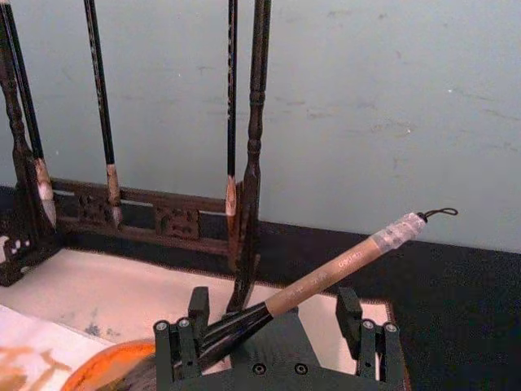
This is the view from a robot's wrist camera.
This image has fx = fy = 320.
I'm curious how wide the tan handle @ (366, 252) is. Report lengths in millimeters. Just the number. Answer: 14
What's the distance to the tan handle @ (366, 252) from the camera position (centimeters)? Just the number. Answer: 20.3
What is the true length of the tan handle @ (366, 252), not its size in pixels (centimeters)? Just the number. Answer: 8.2
